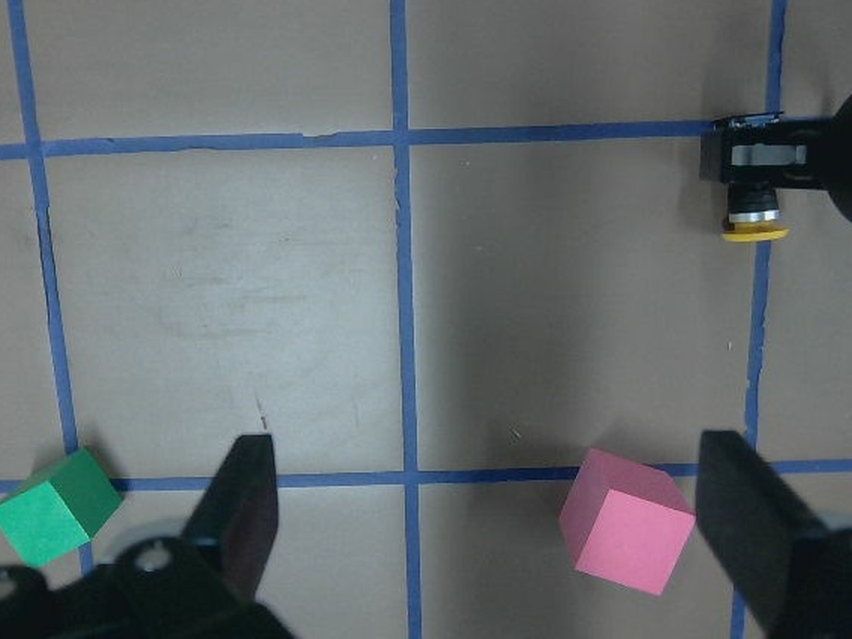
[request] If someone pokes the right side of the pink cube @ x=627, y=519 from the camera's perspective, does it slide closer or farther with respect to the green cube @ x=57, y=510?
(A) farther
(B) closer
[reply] B
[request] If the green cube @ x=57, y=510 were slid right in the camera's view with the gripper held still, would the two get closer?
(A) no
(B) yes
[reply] B
